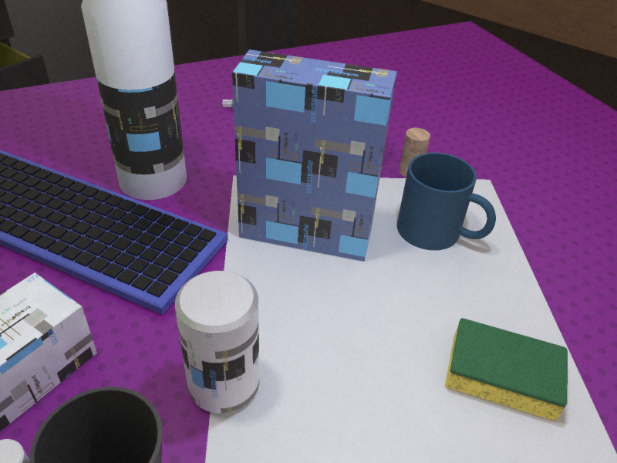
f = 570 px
I'd like the distance from the camera to the box seen at (309, 150). Measure in inches. The depth of the box seen at (309, 150) is 23.0 in.
What distance is the cylinder seen at (413, 147) from the camera at? Measure in inches. The z-distance from the camera to the cylinder seen at (413, 147) is 30.0 in.
what is distance of the spot at pixel (578, 204) to the camera
Measure in inches. Relative to the camera, the spot at pixel (578, 204) sits at a depth of 30.4 in.
The keyboard seen at (101, 234) — depth? Measure in inches. The keyboard seen at (101, 234) sits 25.8 in from the camera.
How far does the keyboard seen at (101, 234) sit from the box seen at (309, 150)? Measure in inches. The box seen at (309, 150) and the keyboard seen at (101, 234) sit about 10.4 in from each other.
i need the depth for the sponge seen at (509, 369)
Measure in inches. Relative to the camera, the sponge seen at (509, 369) sits at a depth of 20.8 in.
Who's closer to the camera, the spot at pixel (241, 140) or the spot at pixel (227, 377)? Comparing how far the spot at pixel (241, 140) and the spot at pixel (227, 377) are from the camera, the nearer is the spot at pixel (227, 377).
camera distance: the spot at pixel (29, 206) less than the spot at pixel (152, 362)? No
